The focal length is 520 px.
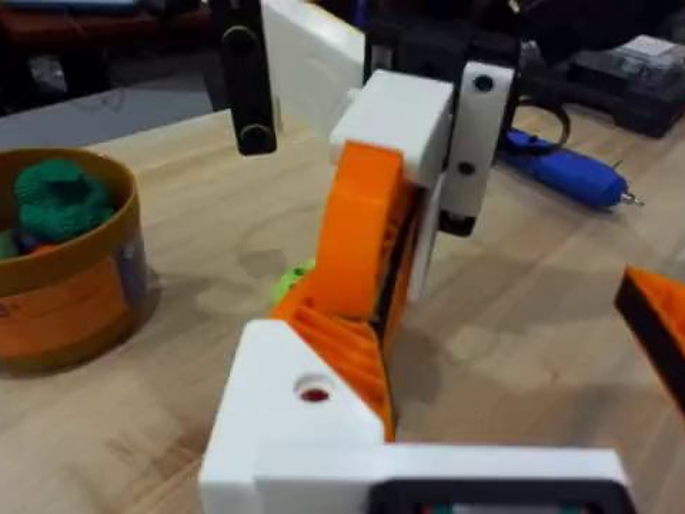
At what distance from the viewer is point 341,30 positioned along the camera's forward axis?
0.253 meters

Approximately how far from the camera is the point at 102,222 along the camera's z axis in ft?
1.195

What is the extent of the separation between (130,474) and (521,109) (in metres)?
0.702

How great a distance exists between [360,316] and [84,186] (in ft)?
0.895

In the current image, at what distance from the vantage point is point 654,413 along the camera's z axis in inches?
13.62

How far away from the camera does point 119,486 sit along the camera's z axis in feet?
0.965

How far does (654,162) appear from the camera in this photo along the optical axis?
0.656m

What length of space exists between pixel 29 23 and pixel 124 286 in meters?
1.247

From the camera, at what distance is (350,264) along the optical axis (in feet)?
0.521

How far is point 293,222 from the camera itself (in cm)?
50.6

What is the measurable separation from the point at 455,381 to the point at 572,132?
510 millimetres

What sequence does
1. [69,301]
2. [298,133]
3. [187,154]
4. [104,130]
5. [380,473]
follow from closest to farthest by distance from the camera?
[380,473], [69,301], [187,154], [298,133], [104,130]

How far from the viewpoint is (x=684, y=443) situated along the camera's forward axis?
0.328 m

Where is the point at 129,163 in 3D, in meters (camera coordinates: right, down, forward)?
(-0.228, -0.100, 0.579)

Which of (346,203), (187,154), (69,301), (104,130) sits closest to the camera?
(346,203)

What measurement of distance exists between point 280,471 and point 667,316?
0.114 metres

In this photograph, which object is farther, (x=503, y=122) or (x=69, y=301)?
(x=69, y=301)

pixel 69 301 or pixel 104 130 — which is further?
pixel 104 130

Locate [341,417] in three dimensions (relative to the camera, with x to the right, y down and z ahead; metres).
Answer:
(0.000, 0.032, 0.105)

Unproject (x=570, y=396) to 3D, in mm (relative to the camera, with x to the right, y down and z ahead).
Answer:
(160, 98, 354)

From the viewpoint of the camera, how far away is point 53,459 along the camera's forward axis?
0.306m

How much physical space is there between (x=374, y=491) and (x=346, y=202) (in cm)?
9.3

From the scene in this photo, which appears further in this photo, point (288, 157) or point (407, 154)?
point (288, 157)
